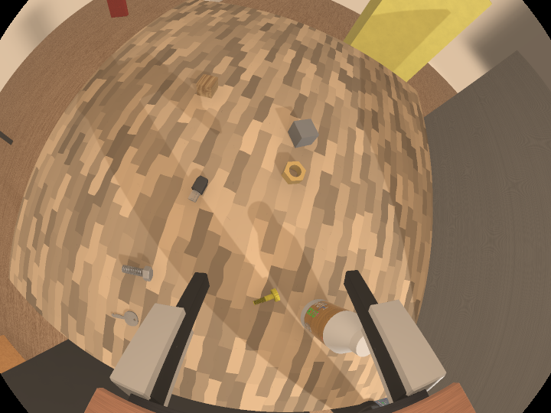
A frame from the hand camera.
Between the block located at (302, 132) and the bottle located at (334, 327), which is at greater depth? block
Would the bolt located at (268, 297) be farther from the viewpoint than the nut located at (297, 169)? Return a boolean. false
distance from camera to the plug located at (198, 188)? In inches, please. Leave out the unit. 10.5
Can you tell how far the key located at (128, 318) is from the camera? In inches, please. Leave out the unit. 8.2
Give the depth of the point at (364, 317) relative to the camera. In inches, please. Leave out the unit. 4.0
depth of the point at (475, 216)
In inches, please. Leave out the unit. 14.0
nearer the camera? the point at (264, 363) or the point at (280, 141) point at (264, 363)
Please tell me the depth of the point at (351, 265) as seen from the camera. In inches, please. Leave out the unit. 12.4
